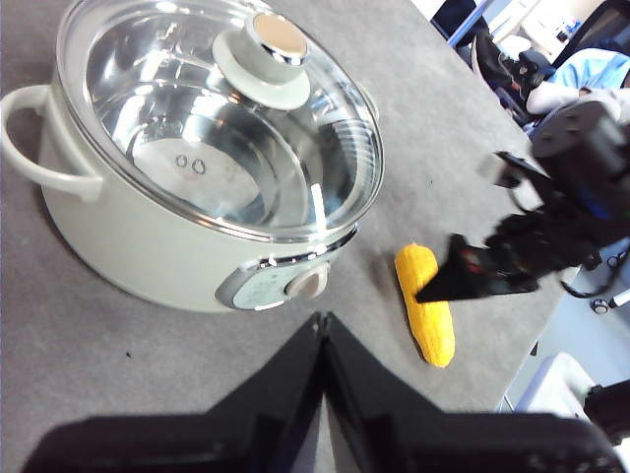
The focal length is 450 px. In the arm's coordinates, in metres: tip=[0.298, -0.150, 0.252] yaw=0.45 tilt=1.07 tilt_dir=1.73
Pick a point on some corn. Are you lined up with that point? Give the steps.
Corn: at (425, 317)
Going straight down, the gripper lands at: (161, 469)
Error right in the image ≈ 0.231 m
Error up in the image ≈ 0.153 m
Image right, in the arm's axes = (cos(yaw), sin(yaw)) = (cos(0.45), sin(0.45)) = (0.900, 0.435)
Image up, in the arm's axes = (-sin(yaw), cos(yaw)) = (-0.435, 0.900)
Move = error right * image right + error up * image up = 0.231 * (0.900, 0.435) + 0.153 * (-0.435, 0.900) = (0.141, 0.238) m
Target = tip + move = (0.298, -0.150) + (0.141, 0.238) = (0.439, 0.088) m
Length of the move = sqrt(0.141^2 + 0.238^2) = 0.277 m
Lined up (within 0.02 m)? 0.277 >= 0.02, so no
